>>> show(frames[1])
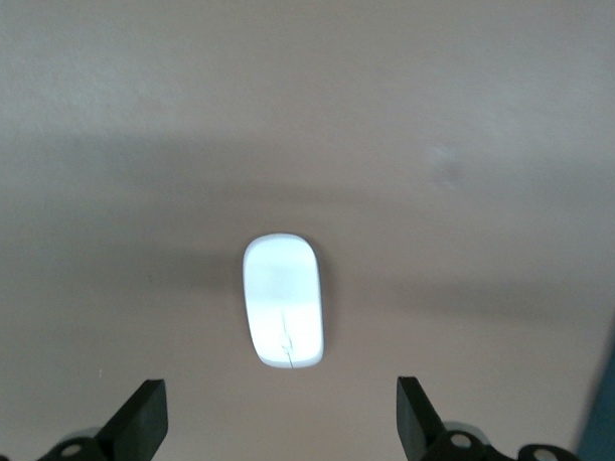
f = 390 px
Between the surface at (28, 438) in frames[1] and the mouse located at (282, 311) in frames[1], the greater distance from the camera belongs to the surface at (28, 438) in frames[1].
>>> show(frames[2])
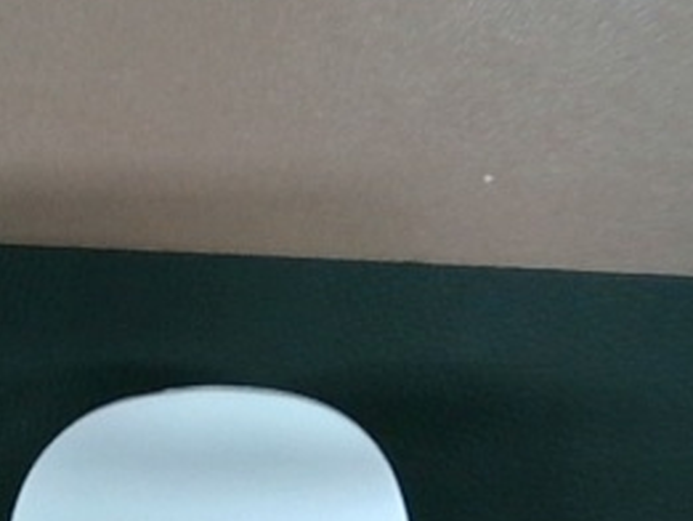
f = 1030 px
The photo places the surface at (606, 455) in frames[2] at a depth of 0.20 m.
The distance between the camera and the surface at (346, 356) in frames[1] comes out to 0.33 m.
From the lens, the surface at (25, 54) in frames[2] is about 0.18 m away.
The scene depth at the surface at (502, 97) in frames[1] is 0.28 m.
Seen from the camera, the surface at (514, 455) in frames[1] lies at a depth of 0.34 m.
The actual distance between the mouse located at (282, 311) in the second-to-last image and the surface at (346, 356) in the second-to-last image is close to 0.07 m.
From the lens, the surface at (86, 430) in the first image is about 0.36 m away.
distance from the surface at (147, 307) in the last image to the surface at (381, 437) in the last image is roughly 0.05 m
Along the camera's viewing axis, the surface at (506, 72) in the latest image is 0.19 m out.
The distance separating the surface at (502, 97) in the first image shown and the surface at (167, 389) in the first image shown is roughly 0.37 m.
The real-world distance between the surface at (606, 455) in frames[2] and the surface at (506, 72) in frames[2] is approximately 0.07 m.
